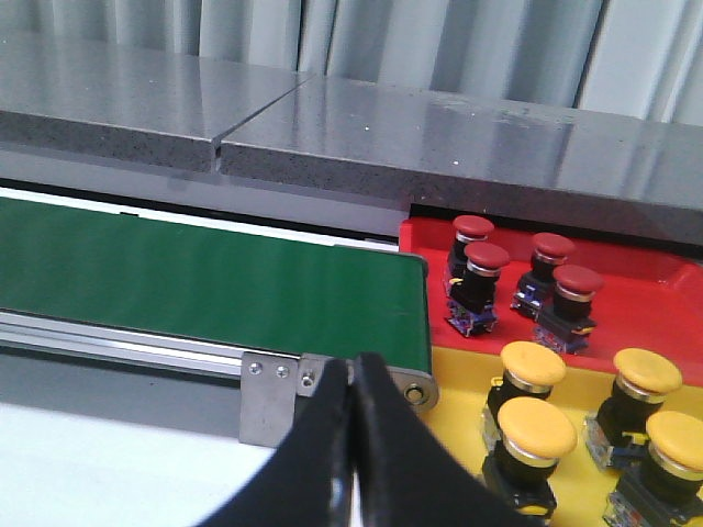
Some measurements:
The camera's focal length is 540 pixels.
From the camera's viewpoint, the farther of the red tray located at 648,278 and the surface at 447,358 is the red tray located at 648,278.
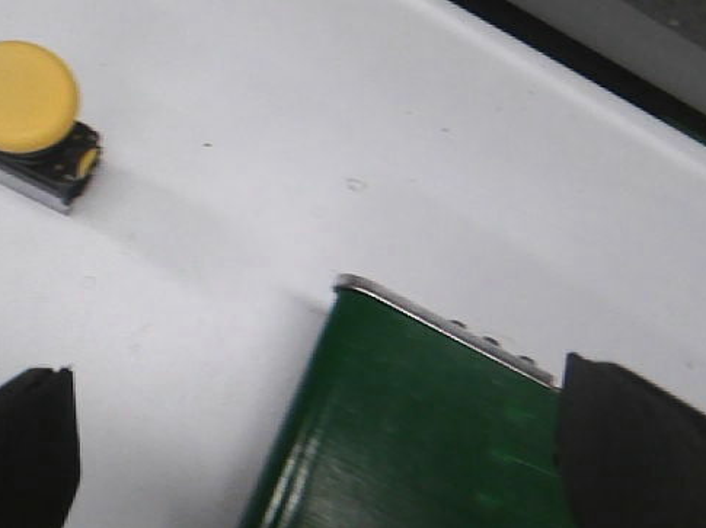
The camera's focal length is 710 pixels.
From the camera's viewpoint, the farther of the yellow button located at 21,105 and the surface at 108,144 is the surface at 108,144.
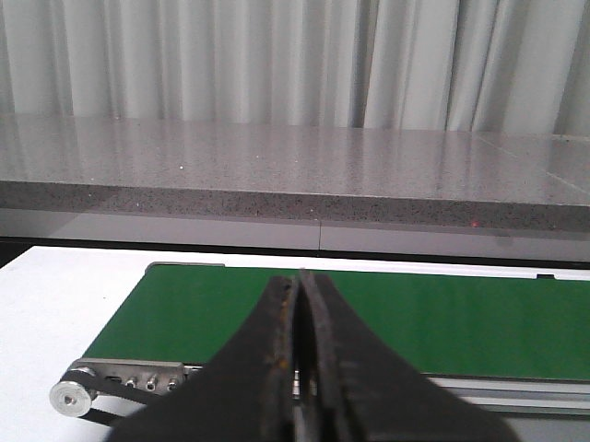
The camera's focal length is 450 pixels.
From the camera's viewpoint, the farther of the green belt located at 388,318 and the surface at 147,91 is the surface at 147,91.
